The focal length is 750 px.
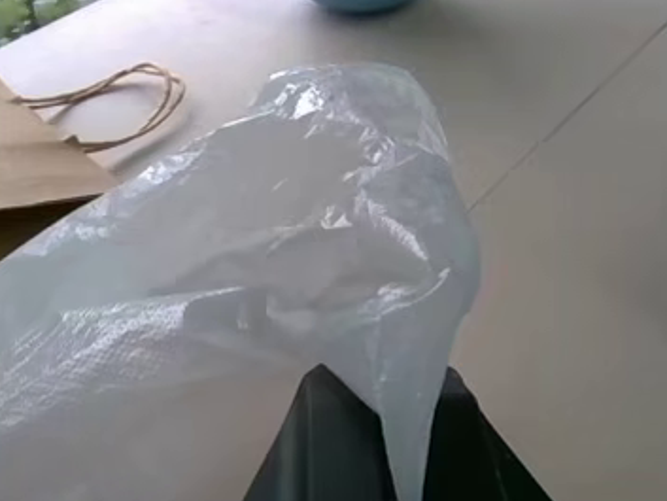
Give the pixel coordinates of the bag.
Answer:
(259, 301)

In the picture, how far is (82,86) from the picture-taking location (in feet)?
1.716

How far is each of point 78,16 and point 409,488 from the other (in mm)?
640

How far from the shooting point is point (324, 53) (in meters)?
0.531

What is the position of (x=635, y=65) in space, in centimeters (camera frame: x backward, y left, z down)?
(-48.1, -18.7, -11.4)

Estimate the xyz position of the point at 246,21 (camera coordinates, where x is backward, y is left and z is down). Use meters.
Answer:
(-0.585, 0.067, -0.174)

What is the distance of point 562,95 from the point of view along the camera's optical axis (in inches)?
18.10

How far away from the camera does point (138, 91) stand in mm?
511

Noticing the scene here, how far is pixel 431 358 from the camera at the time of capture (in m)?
0.075

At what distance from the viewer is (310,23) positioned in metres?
0.573

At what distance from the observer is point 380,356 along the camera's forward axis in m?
0.075

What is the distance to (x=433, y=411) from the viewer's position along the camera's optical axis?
0.070 meters
